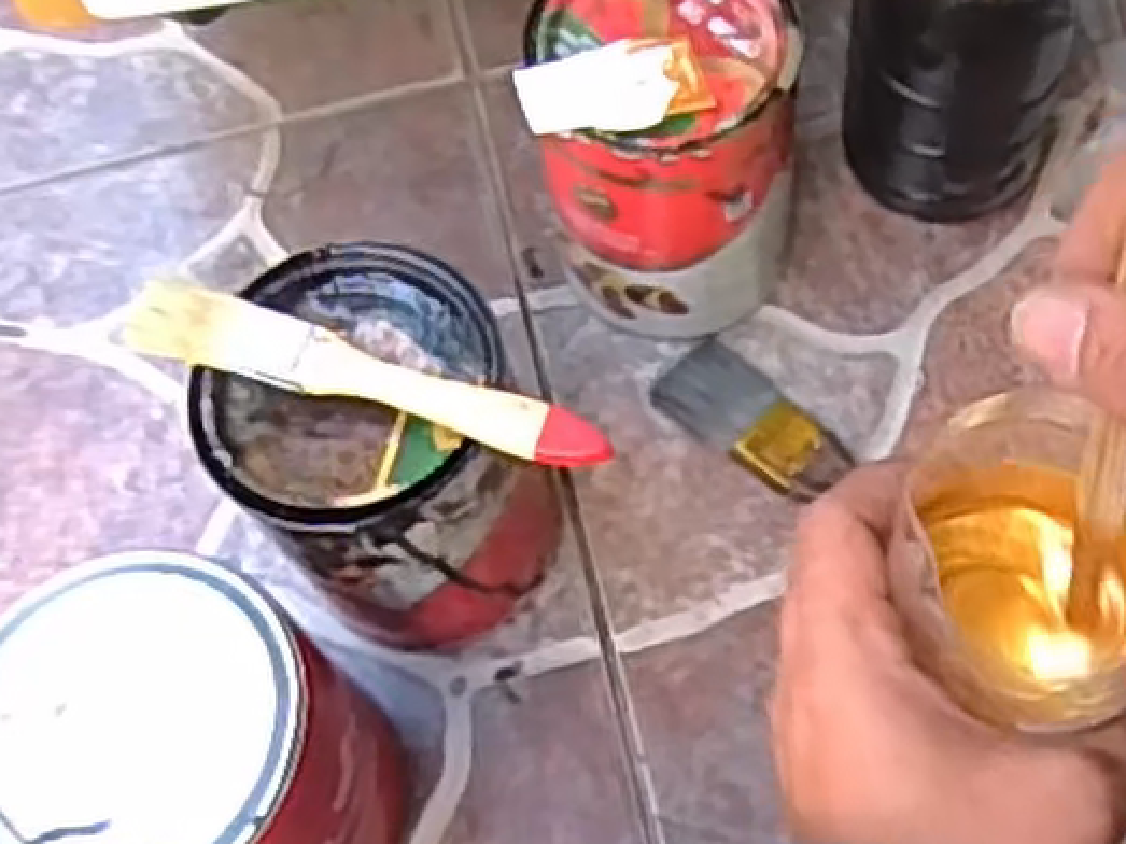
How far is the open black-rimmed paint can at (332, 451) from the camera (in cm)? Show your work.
Endpoints: (246, 285), (537, 589)
Physical span: about 14.9 cm
Apparent span = sqrt((537 - 246)^2 + (589 - 285)^2) = 421 px
Focal length: about 1510 px
Depth = focal length * physical span / apparent span = 1510 * 14.9 / 421 = 53.4 cm
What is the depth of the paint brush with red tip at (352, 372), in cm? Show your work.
Endpoints: (130, 308), (612, 443)
Physical span: about 15.5 cm
Apparent span = sqrt((612 - 130)^2 + (443 - 308)^2) = 501 px
Depth = focal length * physical span / apparent span = 1510 * 15.5 / 501 = 46.7 cm
